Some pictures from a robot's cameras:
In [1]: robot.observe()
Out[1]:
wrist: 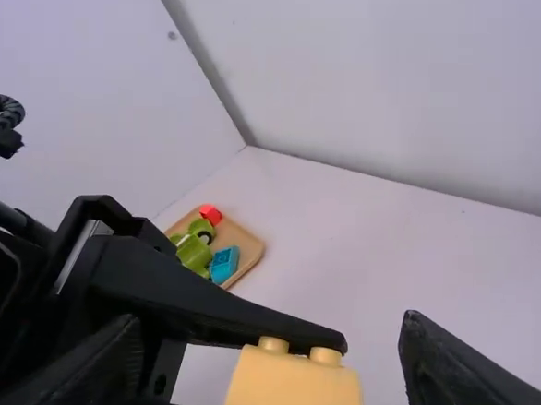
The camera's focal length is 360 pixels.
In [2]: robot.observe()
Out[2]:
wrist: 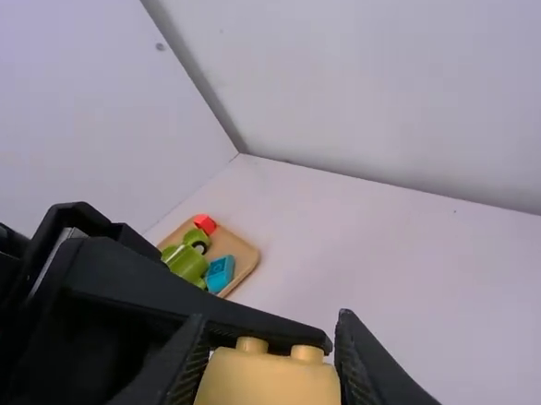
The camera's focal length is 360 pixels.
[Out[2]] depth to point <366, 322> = 374 millimeters
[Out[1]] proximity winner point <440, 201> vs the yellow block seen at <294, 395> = the yellow block seen at <294, 395>
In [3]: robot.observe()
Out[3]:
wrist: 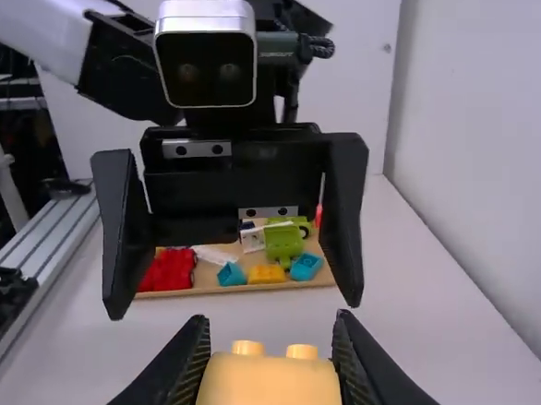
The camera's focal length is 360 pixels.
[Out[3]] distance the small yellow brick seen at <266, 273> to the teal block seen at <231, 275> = 55 millimeters
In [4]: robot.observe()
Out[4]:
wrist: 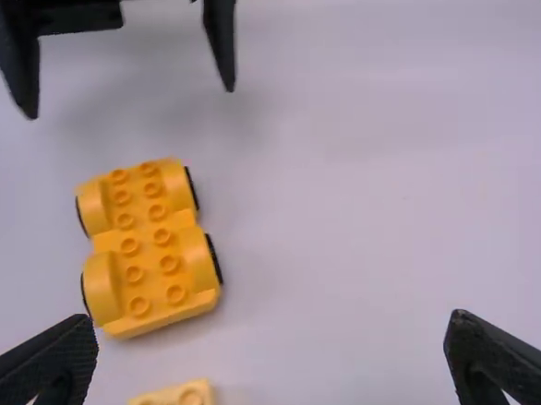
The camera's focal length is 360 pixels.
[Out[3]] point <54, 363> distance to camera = 460 millimeters
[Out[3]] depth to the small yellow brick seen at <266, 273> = 571 millimeters
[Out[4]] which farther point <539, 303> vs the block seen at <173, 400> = point <539, 303>
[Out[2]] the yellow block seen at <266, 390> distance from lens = 80 millimeters
